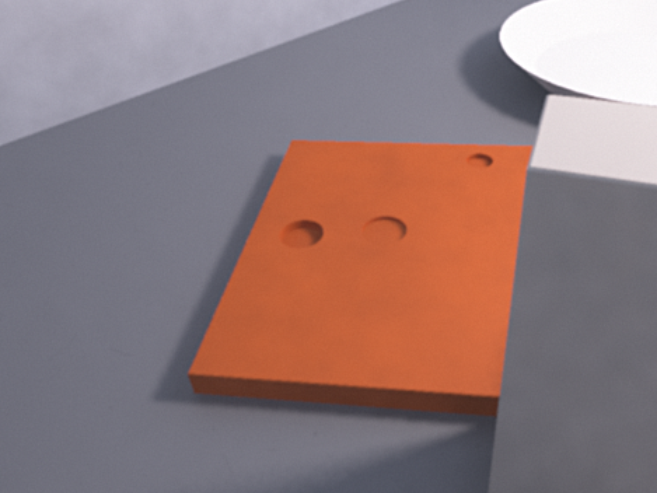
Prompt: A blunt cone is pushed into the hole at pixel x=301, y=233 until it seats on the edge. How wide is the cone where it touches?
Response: 2.7 cm

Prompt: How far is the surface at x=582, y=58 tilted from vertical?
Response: 90°

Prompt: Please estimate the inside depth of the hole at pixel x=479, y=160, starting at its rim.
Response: 0.4 cm

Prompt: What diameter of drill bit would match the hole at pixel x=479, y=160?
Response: 1.9 cm

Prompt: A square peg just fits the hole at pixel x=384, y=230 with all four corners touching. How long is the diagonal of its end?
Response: 2.7 cm

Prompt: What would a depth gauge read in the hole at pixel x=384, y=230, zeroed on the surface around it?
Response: 0.3 cm

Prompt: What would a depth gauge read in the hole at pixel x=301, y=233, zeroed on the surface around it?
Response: 0.7 cm

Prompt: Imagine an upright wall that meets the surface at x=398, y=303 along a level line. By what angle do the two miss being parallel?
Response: 90°

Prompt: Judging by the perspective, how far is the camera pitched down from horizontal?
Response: 40°

